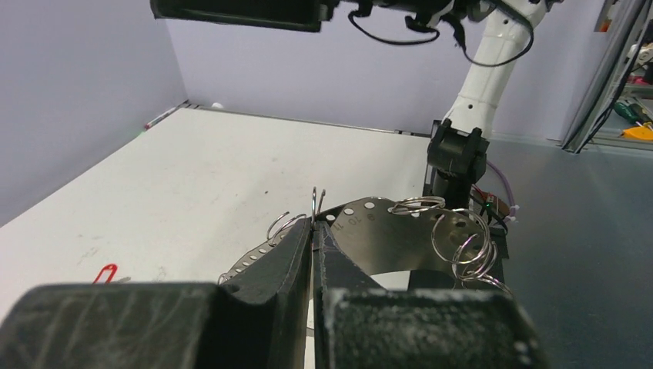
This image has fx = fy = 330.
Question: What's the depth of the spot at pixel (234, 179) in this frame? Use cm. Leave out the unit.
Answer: 67.9

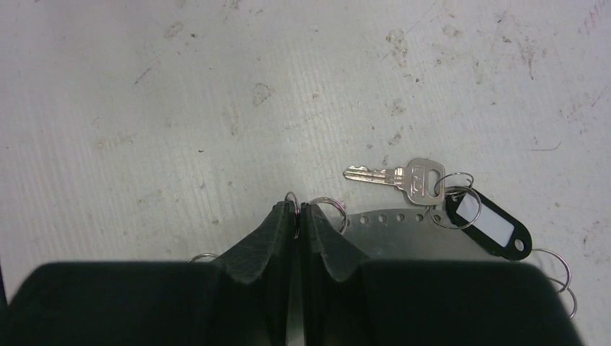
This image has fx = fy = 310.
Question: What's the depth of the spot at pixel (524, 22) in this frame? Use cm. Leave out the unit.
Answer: 17.8

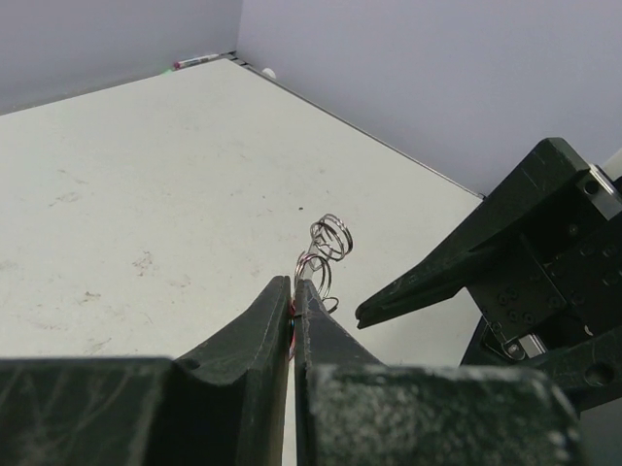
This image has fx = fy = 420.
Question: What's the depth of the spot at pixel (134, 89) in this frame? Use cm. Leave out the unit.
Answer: 74.6

